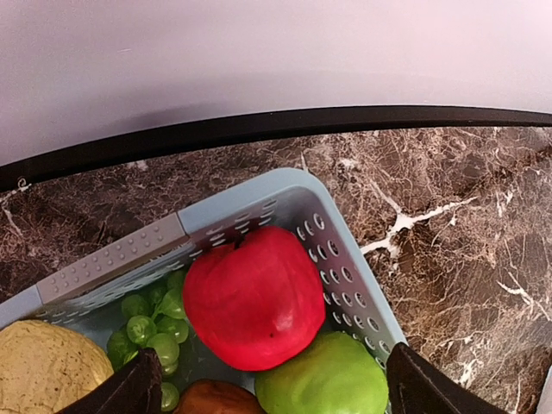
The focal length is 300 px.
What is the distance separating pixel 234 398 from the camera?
144 mm

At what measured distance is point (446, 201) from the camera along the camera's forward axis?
23.9 cm

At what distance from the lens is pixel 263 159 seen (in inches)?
8.89

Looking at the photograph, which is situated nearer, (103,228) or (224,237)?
(224,237)

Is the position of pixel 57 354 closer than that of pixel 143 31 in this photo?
Yes

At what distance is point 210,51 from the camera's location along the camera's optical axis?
6.58 inches

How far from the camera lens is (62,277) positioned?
10.8cm

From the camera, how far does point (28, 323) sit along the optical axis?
0.098 m

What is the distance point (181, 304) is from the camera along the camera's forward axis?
159mm

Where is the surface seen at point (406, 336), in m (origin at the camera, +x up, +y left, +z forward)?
(-0.103, -0.111, 0.204)

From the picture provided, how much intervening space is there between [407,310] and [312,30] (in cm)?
21.7

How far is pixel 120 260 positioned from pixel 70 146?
173mm

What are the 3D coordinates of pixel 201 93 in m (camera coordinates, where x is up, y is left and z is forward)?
(0.086, 0.050, 0.208)

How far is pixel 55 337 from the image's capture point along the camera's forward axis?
0.323 ft

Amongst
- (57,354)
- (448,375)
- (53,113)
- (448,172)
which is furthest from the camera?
(448,172)

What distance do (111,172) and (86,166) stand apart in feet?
0.105

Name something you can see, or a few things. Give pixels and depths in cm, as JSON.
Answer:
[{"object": "red apple", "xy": [254, 297], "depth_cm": 12.6}]

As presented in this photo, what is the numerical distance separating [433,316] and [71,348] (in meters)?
0.253
